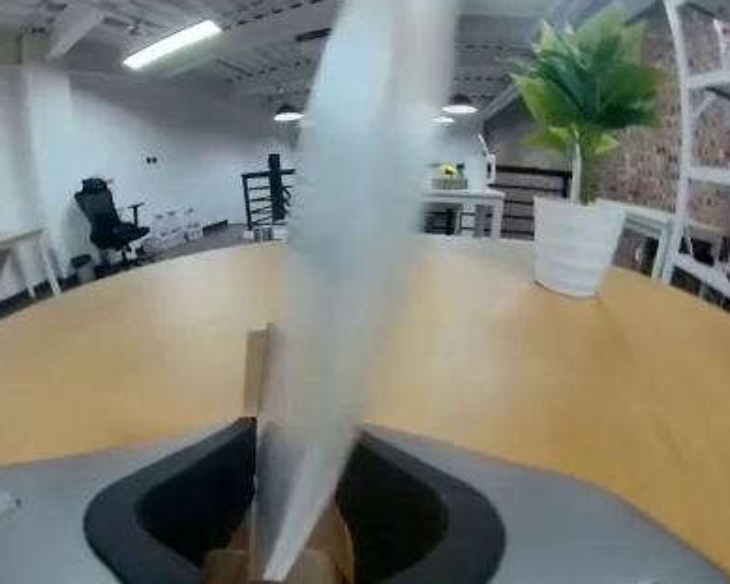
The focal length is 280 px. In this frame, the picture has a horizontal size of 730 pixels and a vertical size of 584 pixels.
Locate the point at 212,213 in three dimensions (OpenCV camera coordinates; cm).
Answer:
(-280.3, -149.6, 467.7)

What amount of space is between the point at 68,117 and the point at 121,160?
38.82 inches

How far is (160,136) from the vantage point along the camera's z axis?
3430mm

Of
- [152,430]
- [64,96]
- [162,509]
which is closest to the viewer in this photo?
[162,509]

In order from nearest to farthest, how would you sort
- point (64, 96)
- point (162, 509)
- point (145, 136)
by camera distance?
1. point (162, 509)
2. point (64, 96)
3. point (145, 136)

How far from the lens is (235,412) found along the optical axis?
153 mm

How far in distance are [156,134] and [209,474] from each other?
525.3cm

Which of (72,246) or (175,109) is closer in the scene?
(72,246)

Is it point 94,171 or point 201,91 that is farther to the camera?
point 201,91

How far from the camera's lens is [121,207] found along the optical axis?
9.651 feet

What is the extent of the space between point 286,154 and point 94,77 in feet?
11.96

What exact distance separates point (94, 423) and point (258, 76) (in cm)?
622.7

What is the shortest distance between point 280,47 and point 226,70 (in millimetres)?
1237

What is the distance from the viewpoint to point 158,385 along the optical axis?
16.0cm

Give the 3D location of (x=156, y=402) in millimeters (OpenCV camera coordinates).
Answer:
(-132, 75, 146)

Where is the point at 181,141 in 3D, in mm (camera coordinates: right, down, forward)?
(-3043, -2612, 3814)

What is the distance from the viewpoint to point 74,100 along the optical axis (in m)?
2.00

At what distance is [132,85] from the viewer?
2.77 m

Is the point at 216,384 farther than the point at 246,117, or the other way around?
the point at 246,117

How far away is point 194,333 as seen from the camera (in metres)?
0.23

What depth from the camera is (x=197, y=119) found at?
4033mm

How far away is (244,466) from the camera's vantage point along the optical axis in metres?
0.09

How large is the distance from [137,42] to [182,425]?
4936 millimetres
